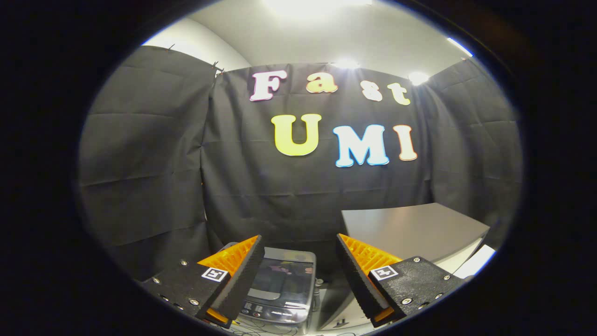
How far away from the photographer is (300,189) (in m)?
0.952

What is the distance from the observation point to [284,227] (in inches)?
37.03

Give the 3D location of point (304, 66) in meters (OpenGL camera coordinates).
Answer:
(0.013, 1.026, -0.966)

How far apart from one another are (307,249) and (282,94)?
127.4 centimetres

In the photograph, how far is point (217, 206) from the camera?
0.840m

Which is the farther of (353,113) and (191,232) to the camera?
(353,113)

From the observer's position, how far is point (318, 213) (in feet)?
3.115

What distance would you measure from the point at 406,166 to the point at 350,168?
0.426 m

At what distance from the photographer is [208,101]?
33.83 inches

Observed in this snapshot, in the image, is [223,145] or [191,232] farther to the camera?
[223,145]

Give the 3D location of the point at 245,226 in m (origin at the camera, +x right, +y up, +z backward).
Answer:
(-0.376, -0.388, -0.895)

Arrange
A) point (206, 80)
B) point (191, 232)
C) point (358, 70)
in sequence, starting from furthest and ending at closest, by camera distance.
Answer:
point (358, 70)
point (206, 80)
point (191, 232)

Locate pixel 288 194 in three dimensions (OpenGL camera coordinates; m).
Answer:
(-0.087, -0.148, -0.947)

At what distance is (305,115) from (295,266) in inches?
38.55

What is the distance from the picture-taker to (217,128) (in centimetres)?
86.4

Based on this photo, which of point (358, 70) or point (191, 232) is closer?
point (191, 232)

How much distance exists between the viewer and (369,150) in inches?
36.46

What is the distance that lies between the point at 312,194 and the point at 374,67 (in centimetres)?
150.1

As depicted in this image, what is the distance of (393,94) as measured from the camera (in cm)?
93.2

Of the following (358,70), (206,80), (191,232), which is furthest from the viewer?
(358,70)

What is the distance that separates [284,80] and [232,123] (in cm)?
54.5

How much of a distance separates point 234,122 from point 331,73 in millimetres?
878

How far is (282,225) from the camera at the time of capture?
3.083 feet
